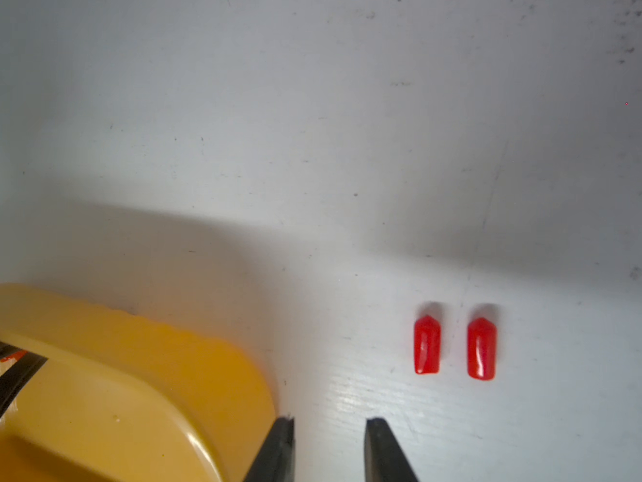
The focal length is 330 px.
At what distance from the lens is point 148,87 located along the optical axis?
179 millimetres

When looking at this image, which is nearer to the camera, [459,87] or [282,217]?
[459,87]

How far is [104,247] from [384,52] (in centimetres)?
18.6

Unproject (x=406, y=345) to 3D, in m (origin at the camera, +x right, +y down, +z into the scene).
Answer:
(0.041, 0.046, 0.153)

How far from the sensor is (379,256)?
0.501 feet

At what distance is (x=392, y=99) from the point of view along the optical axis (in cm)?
14.5

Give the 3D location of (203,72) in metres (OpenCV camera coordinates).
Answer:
(-0.060, -0.080, 0.169)

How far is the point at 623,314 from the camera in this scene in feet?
0.42

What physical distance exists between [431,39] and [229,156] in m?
0.10

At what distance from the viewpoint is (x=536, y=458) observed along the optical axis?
0.14 meters

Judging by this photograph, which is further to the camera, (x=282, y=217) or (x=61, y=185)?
(x=61, y=185)

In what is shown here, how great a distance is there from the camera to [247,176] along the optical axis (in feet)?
0.55

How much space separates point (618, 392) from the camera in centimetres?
13.2

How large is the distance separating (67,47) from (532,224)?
0.854ft

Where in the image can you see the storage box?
[137, 333]

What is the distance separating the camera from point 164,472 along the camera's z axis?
201 mm

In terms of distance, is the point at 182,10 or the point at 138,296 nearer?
the point at 182,10

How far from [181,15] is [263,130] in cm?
7.1
